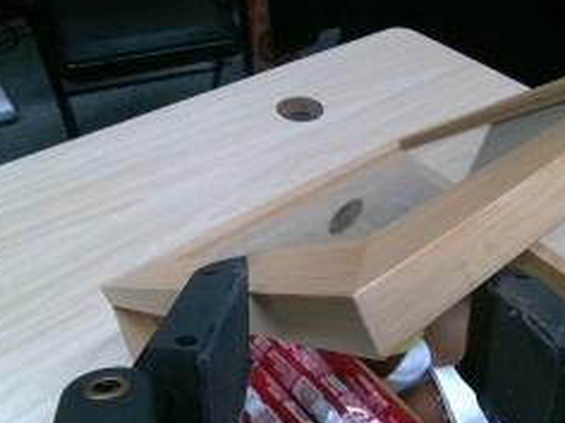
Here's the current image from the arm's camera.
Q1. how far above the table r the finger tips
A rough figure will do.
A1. ~205 millimetres

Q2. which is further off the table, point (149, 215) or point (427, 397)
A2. point (427, 397)

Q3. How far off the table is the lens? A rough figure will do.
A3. ~294 millimetres

